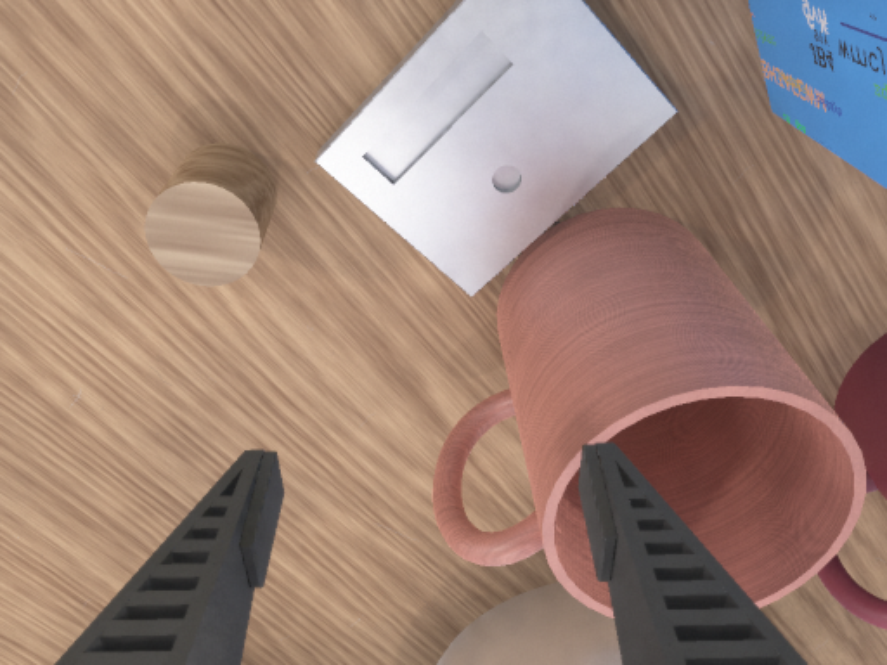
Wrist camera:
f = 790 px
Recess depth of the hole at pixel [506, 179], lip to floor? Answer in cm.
Approximately 0.4 centimetres
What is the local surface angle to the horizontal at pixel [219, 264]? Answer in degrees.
Approximately 0 deg
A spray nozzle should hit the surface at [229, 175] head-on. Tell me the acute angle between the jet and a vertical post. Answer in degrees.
Approximately 90 deg
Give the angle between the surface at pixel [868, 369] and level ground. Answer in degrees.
Approximately 90 deg
